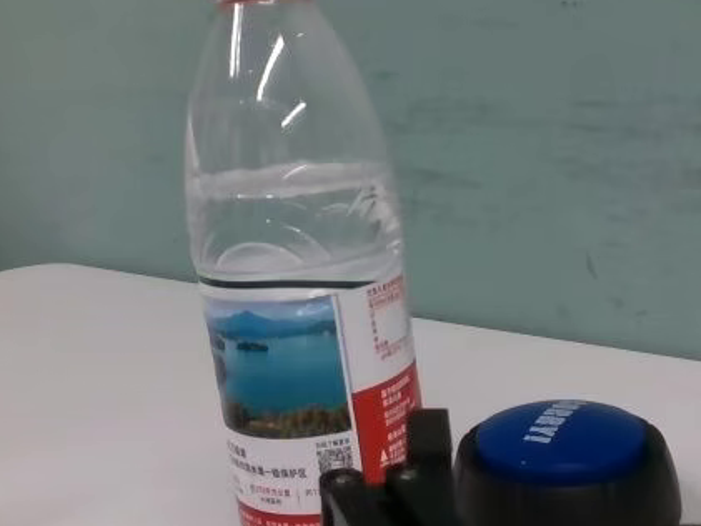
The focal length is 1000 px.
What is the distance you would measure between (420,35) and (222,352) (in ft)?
1.210

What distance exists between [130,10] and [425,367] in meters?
0.470

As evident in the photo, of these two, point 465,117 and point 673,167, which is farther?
point 465,117

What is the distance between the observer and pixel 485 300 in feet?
2.099

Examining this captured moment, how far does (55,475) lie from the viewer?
1.370ft

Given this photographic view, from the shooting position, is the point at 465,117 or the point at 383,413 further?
the point at 465,117

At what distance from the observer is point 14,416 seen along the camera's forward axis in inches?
19.10

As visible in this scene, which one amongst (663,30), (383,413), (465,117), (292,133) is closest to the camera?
(292,133)

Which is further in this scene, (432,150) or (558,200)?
(432,150)

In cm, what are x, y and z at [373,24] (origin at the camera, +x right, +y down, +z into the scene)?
(1.5, -15.1, 64.0)

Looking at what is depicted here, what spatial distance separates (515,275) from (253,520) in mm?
343

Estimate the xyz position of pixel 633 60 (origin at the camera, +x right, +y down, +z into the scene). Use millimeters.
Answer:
(147, -105, 521)

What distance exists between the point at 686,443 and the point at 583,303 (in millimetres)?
219

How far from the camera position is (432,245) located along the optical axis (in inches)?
25.97

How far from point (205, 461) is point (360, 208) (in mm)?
171

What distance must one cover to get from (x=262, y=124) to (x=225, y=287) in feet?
0.157

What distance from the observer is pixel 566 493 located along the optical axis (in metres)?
0.317

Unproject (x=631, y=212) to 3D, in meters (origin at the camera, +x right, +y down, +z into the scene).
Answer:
(0.154, -0.028, 0.548)

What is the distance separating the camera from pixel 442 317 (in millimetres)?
670

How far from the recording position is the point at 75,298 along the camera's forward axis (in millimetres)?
675

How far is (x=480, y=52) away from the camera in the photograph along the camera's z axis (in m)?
0.588

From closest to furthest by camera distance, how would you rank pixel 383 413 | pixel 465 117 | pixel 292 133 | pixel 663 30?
1. pixel 292 133
2. pixel 383 413
3. pixel 663 30
4. pixel 465 117

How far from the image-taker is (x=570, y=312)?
1.951ft
